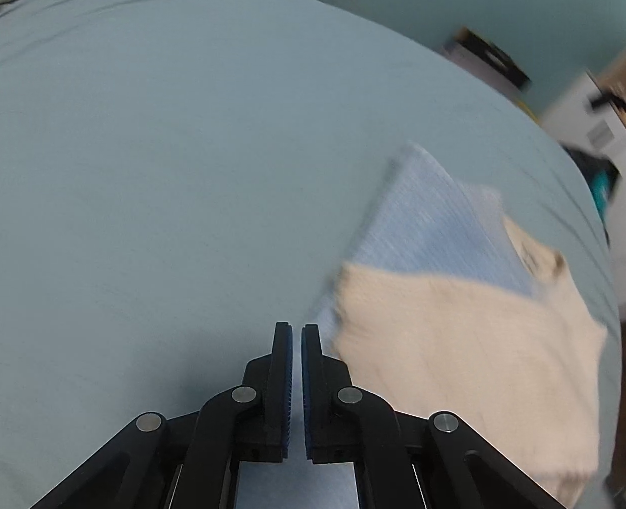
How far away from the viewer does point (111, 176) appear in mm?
231

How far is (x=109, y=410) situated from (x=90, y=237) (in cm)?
13.6

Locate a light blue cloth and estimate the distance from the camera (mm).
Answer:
[433,214], 313 mm

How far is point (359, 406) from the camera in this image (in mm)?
73

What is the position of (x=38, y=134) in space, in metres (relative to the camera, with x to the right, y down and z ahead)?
(-0.285, -0.127, 0.214)

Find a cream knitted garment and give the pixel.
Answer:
(468, 355)

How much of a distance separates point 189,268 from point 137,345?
2.85 inches

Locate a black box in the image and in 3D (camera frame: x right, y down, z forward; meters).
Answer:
[488, 58], at (0.874, -0.947, 1.135)

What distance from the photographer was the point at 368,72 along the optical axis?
1.398ft

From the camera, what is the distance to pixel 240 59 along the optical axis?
13.50 inches

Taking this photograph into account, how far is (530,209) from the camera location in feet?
1.498

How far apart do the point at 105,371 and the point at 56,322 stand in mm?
56

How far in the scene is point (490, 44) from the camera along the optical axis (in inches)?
43.45

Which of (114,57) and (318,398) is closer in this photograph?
(318,398)

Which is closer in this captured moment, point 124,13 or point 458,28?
point 124,13

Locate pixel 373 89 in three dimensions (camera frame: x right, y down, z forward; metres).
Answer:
(0.090, -0.238, 0.406)

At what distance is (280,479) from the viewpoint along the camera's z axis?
0.181m

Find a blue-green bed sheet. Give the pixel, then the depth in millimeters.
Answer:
(140, 179), 241 millimeters

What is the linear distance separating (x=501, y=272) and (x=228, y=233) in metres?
0.309

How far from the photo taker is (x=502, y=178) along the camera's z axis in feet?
1.471

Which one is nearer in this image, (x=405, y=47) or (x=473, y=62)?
(x=405, y=47)
